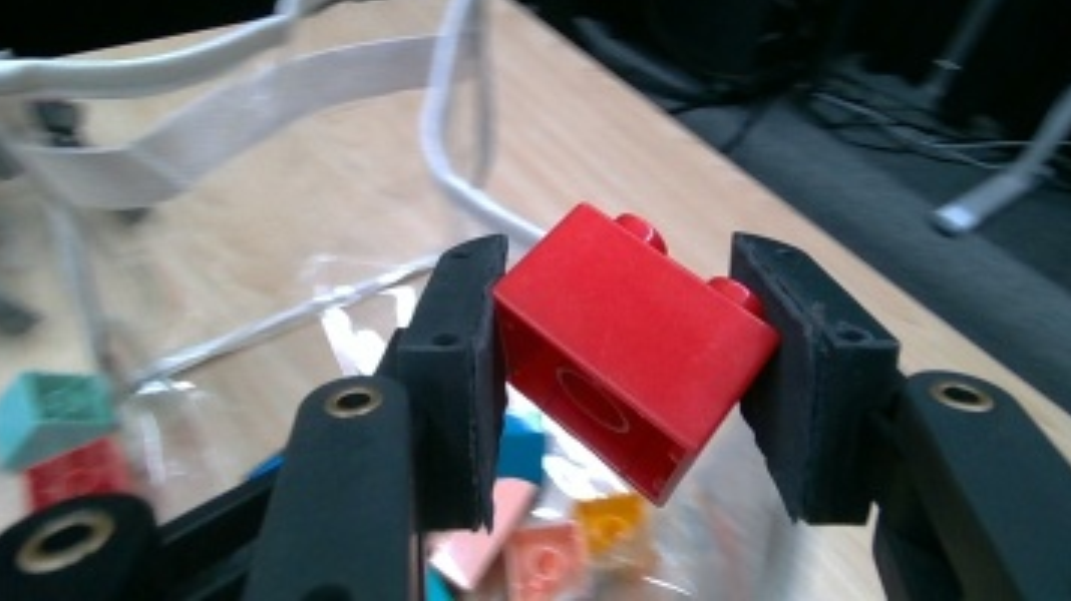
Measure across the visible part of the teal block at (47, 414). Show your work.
Real size ≈ 3.9 cm
Edge pixels: (29, 374), (63, 451)
Apparent size = √((63 − 29)² + (451 − 374)²) = 84 px
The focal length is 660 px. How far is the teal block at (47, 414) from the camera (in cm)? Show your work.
Distance = focal length × real size ÷ apparent size = 660 × 3.9 ÷ 84 = 30.6 cm
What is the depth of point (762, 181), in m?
1.652
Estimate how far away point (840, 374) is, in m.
0.067
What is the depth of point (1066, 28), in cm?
173.3
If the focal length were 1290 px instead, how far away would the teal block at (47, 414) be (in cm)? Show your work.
Distance = focal length × real size ÷ apparent size = 1290 × 3.9 ÷ 84 = 59.9 cm
